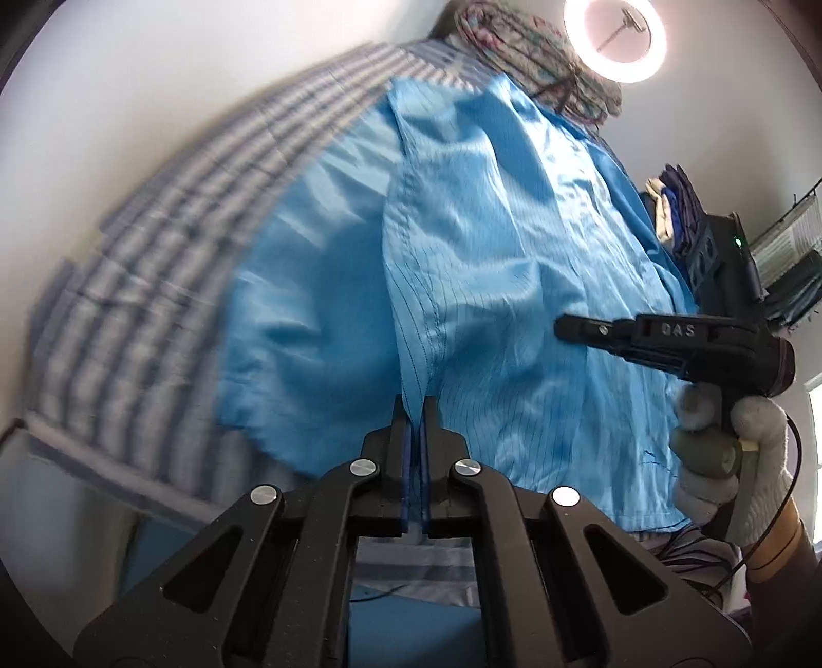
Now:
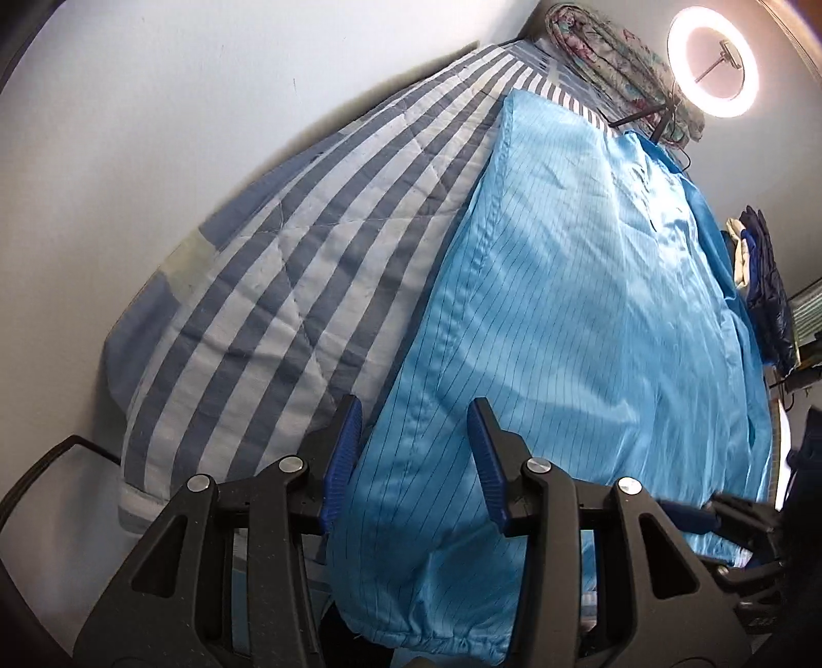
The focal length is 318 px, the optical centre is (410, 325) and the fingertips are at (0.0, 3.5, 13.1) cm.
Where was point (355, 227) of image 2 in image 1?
[205, 206]
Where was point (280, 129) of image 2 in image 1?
[160, 139]
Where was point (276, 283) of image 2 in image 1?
[139, 251]
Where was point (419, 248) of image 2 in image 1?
[250, 214]
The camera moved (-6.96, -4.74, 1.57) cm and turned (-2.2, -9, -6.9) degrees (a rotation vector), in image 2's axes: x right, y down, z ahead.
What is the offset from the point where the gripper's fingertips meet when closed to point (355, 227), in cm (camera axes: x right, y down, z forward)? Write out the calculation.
Match in image 1: (205, 206)
Lens distortion: too large to triangulate
Depth ≈ 16.6 cm
Right of the camera ≈ -3.0 cm
Down from the camera ≈ -5.4 cm
From the fingertips = (right, down, depth) - fingertips = (-3.0, -5.4, 16.6) - (0.0, 3.5, 13.1) = (-3.0, -8.9, 3.5) cm
Between the fingers? no
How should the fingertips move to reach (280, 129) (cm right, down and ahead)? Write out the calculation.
Match in image 1: (160, 139)
Lens distortion: too large to triangulate
Depth ≈ 15.9 cm
Right of the camera ≈ -8.2 cm
Down from the camera ≈ -12.3 cm
From the fingertips = (right, down, depth) - fingertips = (-8.2, -12.3, 15.9) - (0.0, 3.5, 13.1) = (-8.2, -15.8, 2.8) cm
Between the fingers? no
